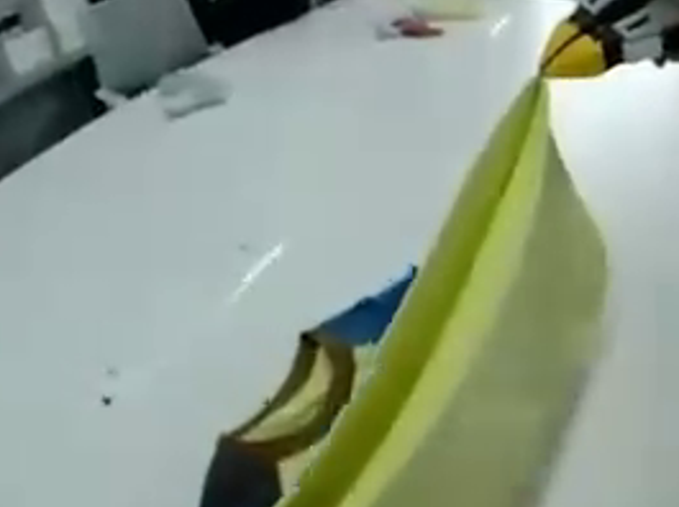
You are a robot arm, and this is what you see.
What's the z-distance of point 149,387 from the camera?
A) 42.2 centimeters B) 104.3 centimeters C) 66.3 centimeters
A)
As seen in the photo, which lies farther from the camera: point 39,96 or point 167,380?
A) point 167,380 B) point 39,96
B)
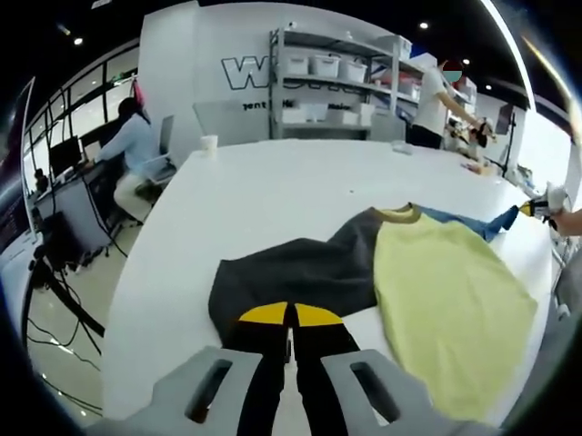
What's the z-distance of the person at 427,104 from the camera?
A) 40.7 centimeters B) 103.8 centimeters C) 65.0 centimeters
B)
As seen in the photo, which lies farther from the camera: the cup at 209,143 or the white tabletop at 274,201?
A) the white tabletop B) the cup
B)
